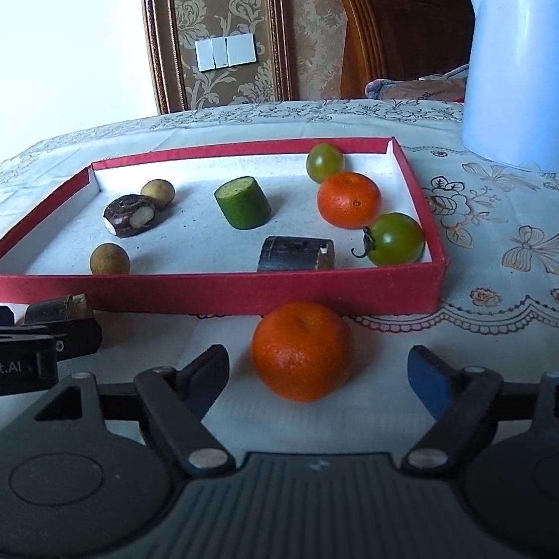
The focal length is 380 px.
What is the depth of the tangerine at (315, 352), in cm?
13.8
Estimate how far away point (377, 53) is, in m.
1.114
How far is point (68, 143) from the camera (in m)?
0.593
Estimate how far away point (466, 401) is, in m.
0.075
